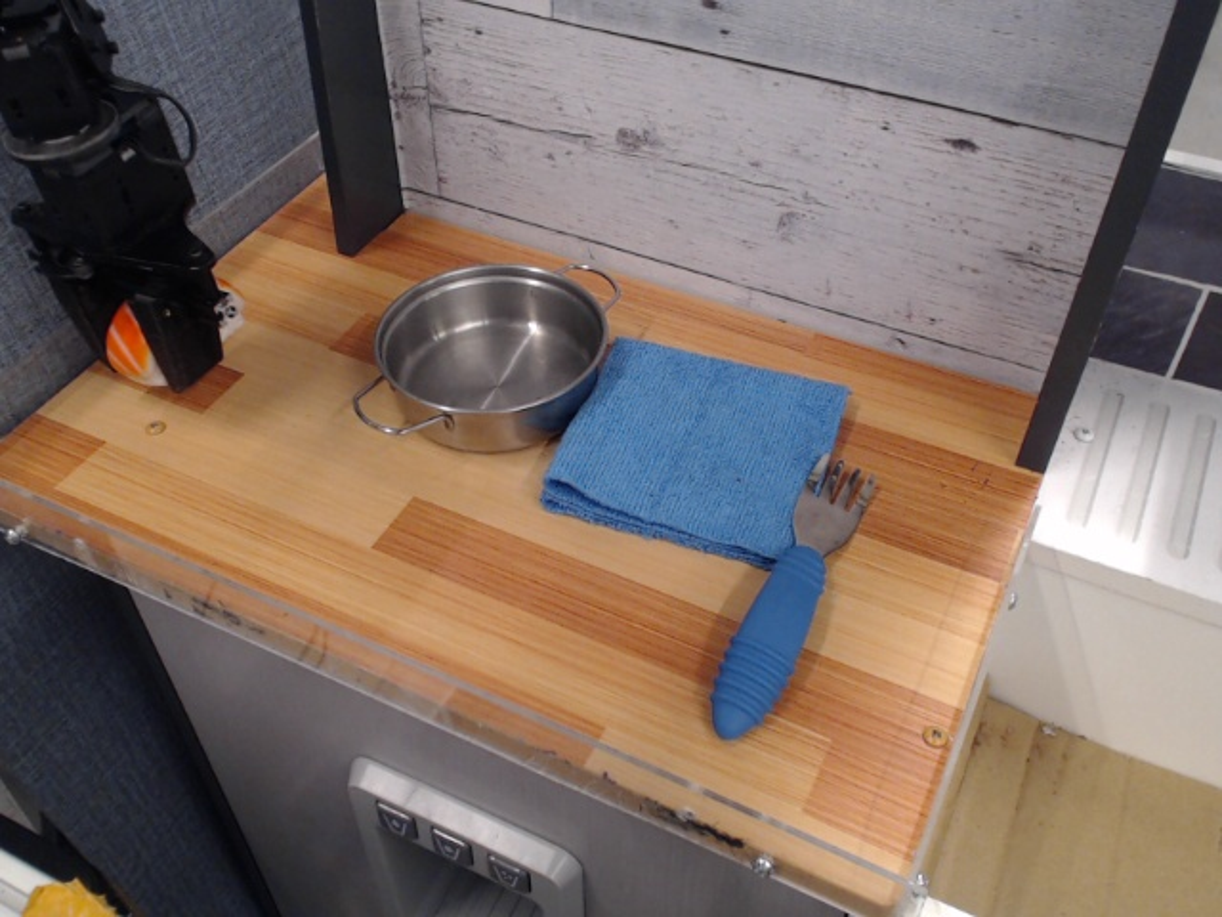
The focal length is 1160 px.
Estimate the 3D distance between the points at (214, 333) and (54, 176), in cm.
8.5
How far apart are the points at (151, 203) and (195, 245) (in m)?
0.029
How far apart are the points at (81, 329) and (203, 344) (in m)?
0.051
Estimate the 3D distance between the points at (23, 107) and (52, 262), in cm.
7.9
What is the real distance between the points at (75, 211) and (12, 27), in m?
0.064
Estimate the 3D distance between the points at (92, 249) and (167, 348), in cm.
4.5
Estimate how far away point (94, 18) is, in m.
0.410
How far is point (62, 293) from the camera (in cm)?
46.2
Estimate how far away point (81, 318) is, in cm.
46.8
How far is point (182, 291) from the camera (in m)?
0.443
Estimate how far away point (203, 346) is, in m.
0.475
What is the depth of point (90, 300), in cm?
46.7
